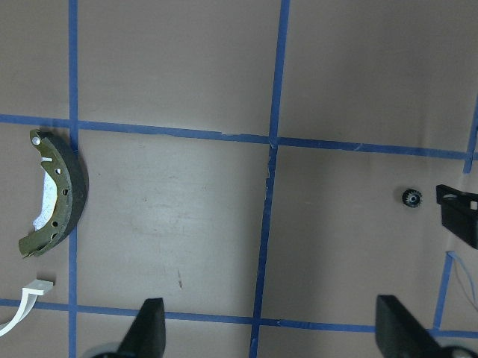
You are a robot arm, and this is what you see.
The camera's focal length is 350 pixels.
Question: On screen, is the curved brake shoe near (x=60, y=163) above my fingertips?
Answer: yes

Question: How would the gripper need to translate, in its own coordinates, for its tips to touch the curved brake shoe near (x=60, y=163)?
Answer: left 21.7 cm, then up 5.0 cm, then forward 23.6 cm

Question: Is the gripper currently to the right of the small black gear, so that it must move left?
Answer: no

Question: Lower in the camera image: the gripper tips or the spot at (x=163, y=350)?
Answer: the spot at (x=163, y=350)

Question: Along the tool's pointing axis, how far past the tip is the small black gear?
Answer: approximately 27.1 cm

